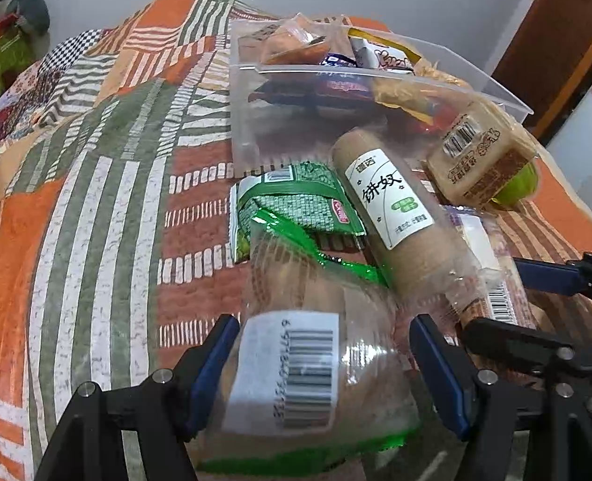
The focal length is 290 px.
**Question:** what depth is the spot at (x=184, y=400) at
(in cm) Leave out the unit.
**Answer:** 6.7

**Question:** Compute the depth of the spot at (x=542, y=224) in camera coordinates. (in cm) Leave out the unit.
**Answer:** 19.0

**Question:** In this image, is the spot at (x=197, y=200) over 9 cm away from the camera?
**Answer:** Yep

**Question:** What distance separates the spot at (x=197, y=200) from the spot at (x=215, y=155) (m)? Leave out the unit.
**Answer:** 0.045

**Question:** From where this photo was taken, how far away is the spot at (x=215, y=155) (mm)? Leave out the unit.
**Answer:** 204

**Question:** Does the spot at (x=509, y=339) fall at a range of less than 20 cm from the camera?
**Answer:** Yep

